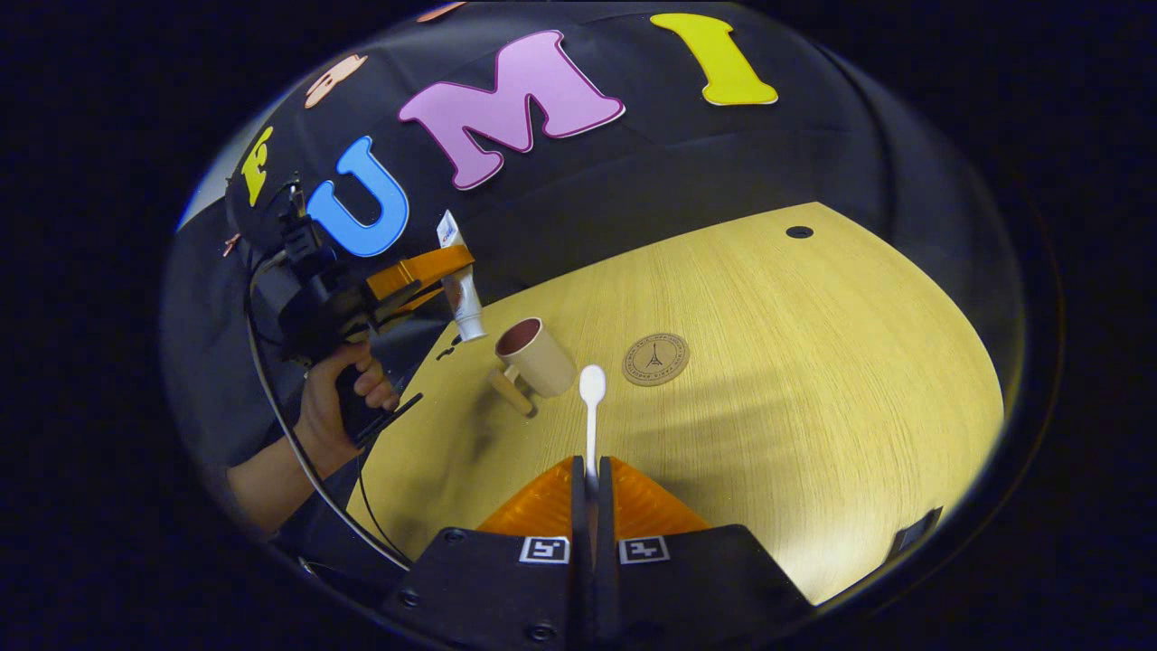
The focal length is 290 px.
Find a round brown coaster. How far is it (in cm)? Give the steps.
Position in the image: (654, 359)
Endpoints: (623, 370), (689, 348)
Apparent span = √((689 - 623)² + (370 - 348)²) = 70 px
Real span ≈ 9.2 cm
Depth = focal length · real span / apparent span = 290 · 9.2 / 70 = 38.1 cm
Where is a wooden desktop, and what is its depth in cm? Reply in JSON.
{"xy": [795, 362], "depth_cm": 24.9}
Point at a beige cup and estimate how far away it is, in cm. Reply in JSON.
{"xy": [535, 355], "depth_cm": 35.6}
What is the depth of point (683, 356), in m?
0.34
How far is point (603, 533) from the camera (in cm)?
7.3
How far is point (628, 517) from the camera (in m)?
0.08
